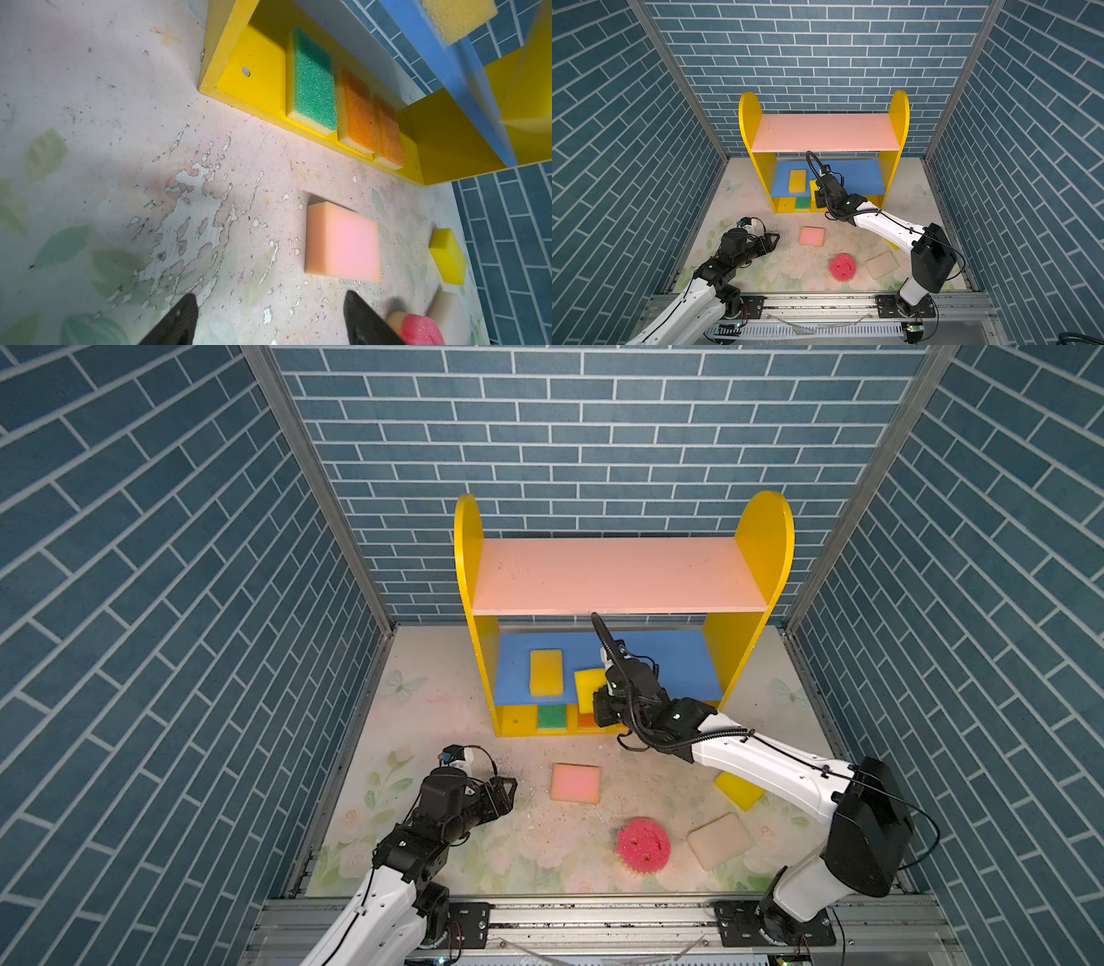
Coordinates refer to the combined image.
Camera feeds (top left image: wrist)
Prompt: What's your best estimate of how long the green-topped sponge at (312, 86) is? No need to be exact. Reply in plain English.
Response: The longest side of the green-topped sponge at (312, 86) is approximately 12 cm.

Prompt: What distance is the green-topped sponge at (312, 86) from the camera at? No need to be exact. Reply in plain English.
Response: In this image, the depth of the green-topped sponge at (312, 86) is roughly 23 cm.

